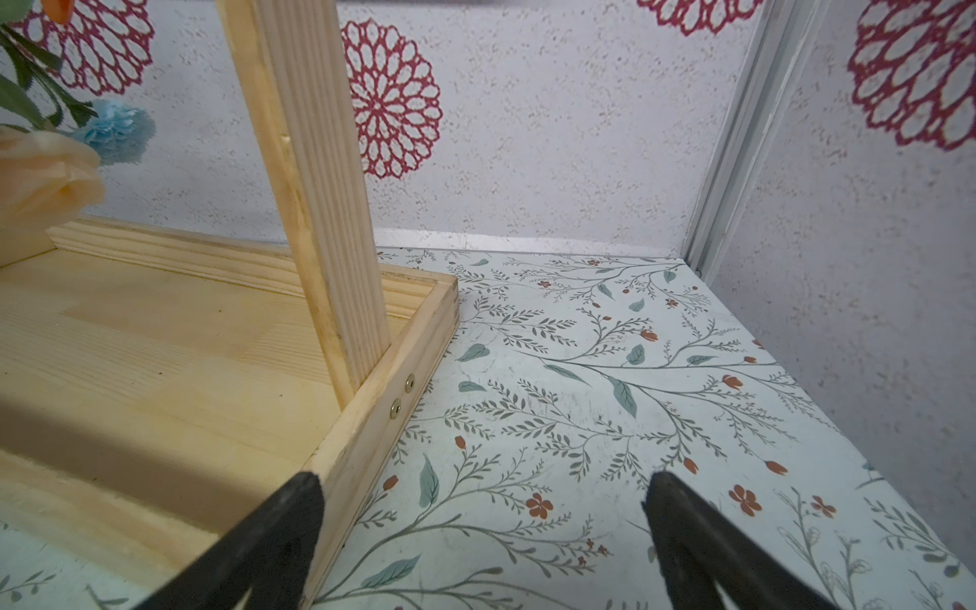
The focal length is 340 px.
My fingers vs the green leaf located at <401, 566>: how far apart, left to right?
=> It comes to 4.4 centimeters to the left.
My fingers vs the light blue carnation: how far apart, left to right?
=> It comes to 30.0 centimeters to the left.
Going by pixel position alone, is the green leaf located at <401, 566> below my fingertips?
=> Yes.
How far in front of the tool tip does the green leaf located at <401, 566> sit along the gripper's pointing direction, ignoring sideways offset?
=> 3.9 centimeters more.
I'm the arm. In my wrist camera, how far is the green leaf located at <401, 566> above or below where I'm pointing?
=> Shift 11.1 centimeters down to line up.
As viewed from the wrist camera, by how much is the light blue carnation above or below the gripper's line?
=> Estimate: 7.7 centimeters up.
